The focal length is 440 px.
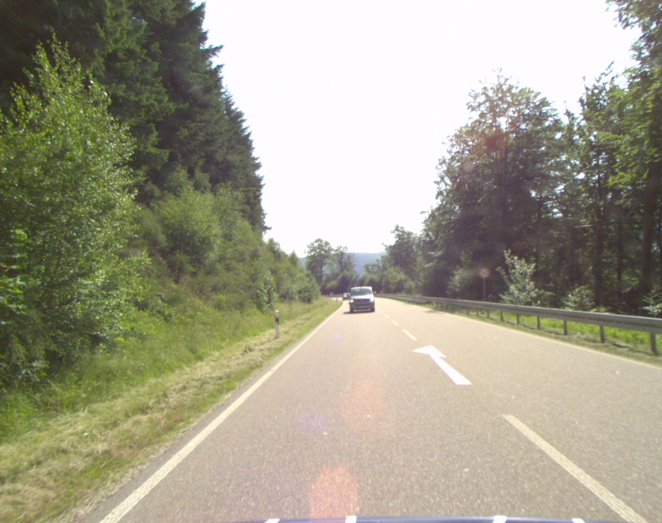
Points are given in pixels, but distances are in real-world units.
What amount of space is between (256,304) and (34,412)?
19293 millimetres

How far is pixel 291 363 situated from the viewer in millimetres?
10628

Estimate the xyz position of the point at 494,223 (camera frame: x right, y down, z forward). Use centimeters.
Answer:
(1890, -428, 5015)

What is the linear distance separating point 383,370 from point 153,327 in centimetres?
855

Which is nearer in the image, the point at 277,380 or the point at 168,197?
the point at 277,380

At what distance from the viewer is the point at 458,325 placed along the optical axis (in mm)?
18163

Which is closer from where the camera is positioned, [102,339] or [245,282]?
[102,339]

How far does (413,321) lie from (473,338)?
7.66m

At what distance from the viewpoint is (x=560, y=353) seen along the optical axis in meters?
10.0

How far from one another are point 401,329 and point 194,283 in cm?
1057

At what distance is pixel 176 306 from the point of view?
17.4 m

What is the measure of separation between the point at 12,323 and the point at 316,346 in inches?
329

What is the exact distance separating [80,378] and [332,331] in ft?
38.1

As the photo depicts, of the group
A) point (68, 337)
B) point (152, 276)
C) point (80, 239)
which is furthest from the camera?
point (152, 276)

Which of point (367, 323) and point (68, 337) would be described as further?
point (367, 323)

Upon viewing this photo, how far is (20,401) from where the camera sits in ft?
22.9

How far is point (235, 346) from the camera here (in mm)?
14700

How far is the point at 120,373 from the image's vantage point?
950 cm

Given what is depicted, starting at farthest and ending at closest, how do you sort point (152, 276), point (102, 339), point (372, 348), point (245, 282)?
point (245, 282)
point (152, 276)
point (372, 348)
point (102, 339)

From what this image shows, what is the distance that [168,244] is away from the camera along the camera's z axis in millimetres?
22786

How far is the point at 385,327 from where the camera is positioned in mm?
19042

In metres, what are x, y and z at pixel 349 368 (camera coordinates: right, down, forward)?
(0.44, 2.35, 9.51)

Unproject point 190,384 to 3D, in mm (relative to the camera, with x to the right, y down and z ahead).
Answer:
(-2694, 2399, 8562)
